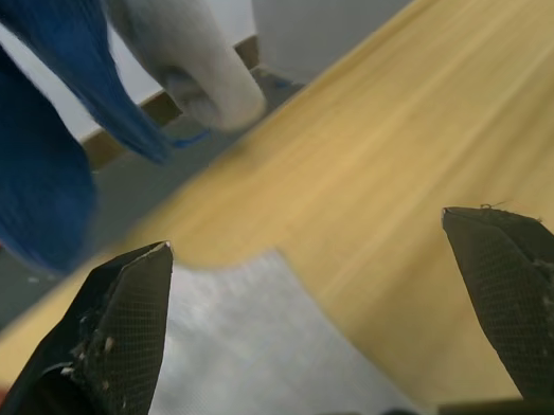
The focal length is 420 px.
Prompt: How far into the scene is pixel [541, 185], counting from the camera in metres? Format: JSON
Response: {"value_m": 0.229}

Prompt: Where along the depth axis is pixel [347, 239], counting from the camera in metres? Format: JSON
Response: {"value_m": 0.219}

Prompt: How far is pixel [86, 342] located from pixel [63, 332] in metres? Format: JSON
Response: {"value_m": 0.006}

